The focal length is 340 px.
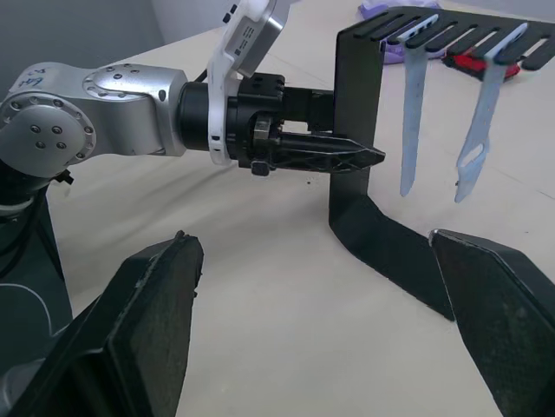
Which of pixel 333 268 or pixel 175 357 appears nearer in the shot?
pixel 175 357

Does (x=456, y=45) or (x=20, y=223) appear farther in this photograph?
(x=20, y=223)

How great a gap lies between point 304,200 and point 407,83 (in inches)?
6.36

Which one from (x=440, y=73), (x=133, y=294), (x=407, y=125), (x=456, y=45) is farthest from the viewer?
(x=440, y=73)

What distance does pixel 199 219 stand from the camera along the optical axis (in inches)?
12.63

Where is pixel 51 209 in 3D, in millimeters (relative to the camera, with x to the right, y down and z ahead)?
(-234, 3, 352)

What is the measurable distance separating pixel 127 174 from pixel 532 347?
15.37 inches

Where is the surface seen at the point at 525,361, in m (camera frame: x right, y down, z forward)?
(0.046, 0.029, 0.064)

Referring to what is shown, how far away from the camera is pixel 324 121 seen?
248mm

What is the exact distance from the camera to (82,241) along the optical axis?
0.32 m

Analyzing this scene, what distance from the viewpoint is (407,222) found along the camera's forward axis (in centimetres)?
29.5

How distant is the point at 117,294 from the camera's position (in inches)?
2.50

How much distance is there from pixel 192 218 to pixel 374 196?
170mm

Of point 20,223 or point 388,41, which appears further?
point 20,223

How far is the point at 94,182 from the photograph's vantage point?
1.239 ft

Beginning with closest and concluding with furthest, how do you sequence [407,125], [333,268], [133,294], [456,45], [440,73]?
[133,294], [456,45], [407,125], [333,268], [440,73]

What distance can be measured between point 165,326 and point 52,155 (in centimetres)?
20.2

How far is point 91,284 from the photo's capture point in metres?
0.28

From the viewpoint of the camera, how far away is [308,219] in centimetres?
30.7

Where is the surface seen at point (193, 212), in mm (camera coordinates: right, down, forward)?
(-81, 5, 328)

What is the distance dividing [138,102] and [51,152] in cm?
6.7

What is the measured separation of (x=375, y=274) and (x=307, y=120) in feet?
0.41

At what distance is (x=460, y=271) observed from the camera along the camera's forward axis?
0.09 meters
